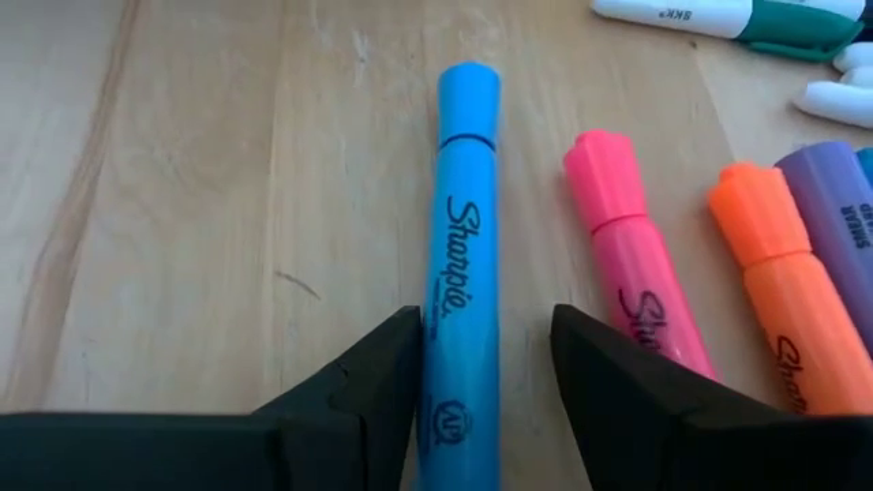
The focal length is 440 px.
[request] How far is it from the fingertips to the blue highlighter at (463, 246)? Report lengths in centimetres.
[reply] 2 cm
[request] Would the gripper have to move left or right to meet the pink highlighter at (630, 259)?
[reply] Right
